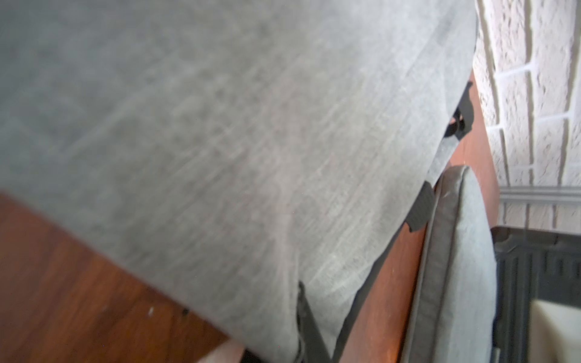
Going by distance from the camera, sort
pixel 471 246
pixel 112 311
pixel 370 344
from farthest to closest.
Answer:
pixel 471 246, pixel 370 344, pixel 112 311

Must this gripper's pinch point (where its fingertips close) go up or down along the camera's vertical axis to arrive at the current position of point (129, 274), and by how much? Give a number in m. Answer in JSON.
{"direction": "up", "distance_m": 0.022}

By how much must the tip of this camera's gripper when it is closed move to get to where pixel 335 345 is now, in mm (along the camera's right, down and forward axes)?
(31, 47, 36)

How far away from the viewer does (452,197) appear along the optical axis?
0.724 feet

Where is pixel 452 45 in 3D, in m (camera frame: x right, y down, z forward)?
(0.132, -0.104, 0.162)

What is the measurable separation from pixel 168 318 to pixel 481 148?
0.558 m

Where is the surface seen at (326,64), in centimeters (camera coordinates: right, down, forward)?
(1.7, -4.9, 8.9)

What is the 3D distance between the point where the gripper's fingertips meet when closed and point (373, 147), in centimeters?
8.8

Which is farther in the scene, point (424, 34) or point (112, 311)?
point (424, 34)

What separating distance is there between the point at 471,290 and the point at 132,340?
300 mm

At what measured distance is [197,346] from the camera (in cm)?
8.1

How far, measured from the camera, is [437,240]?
0.701 ft

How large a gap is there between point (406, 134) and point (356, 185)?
5.9 cm

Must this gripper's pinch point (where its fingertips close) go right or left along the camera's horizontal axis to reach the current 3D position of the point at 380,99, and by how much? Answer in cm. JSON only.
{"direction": "right", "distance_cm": 5.2}

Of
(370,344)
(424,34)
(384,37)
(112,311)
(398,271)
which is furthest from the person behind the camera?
(398,271)

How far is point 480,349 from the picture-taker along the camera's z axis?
25.5 cm

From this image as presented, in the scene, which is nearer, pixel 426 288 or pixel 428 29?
pixel 428 29

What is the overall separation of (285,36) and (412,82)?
101 mm

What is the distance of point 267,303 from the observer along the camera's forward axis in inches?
3.20

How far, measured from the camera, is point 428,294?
19.9 cm

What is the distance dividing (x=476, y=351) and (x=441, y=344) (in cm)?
12.7

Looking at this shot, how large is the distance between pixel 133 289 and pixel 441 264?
0.825 feet

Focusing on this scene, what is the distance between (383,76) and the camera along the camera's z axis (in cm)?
11.4

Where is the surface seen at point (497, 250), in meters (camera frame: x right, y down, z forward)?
(0.430, 0.128, 0.414)

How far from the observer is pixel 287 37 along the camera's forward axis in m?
0.078

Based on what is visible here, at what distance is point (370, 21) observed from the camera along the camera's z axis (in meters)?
0.102

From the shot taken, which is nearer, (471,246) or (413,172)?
(413,172)
